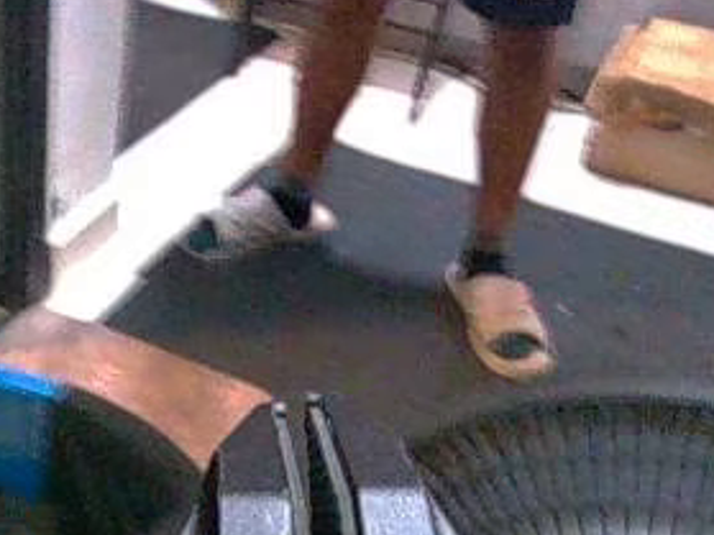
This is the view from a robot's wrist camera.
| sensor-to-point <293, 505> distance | 0.09m |
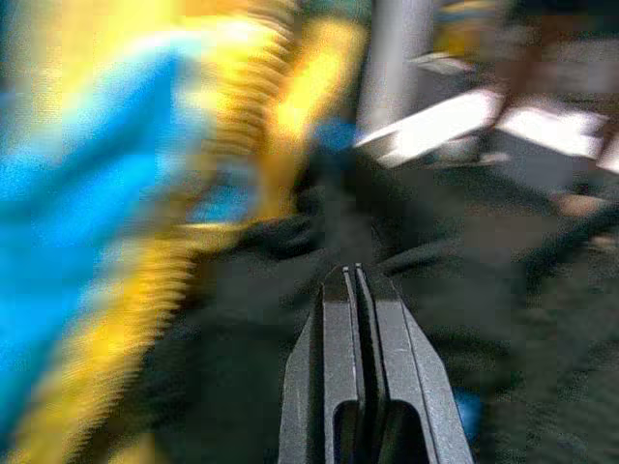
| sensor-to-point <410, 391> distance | 0.07m |
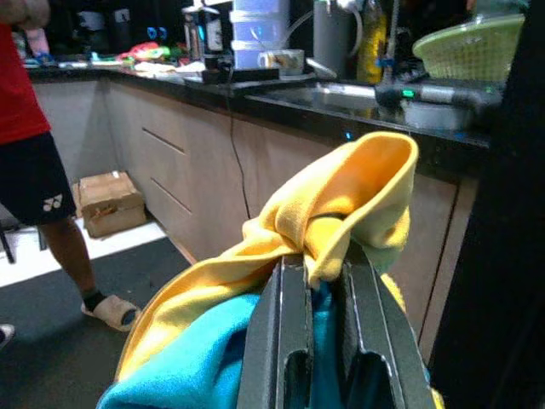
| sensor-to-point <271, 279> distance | 0.09m |
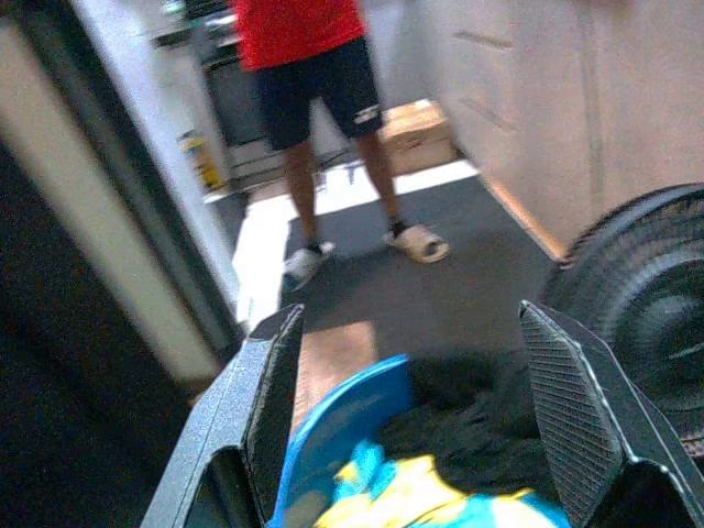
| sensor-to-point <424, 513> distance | 0.45m |
